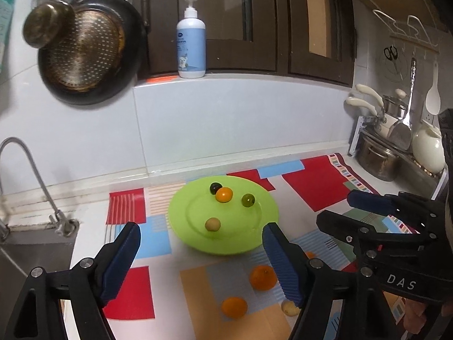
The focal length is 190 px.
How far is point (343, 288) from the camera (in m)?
0.052
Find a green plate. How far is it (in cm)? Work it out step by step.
Location: (194, 204)
Endpoints: (168, 215), (278, 215)
Span in the image = 278 - 168 = 110 px
Physical span ~ 21.4 cm
Depth = focal length * physical span / span in the image = 190 * 21.4 / 110 = 37.0 cm
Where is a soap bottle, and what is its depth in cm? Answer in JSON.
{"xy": [190, 34], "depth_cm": 30.2}
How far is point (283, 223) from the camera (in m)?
0.353
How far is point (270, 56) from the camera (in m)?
0.418
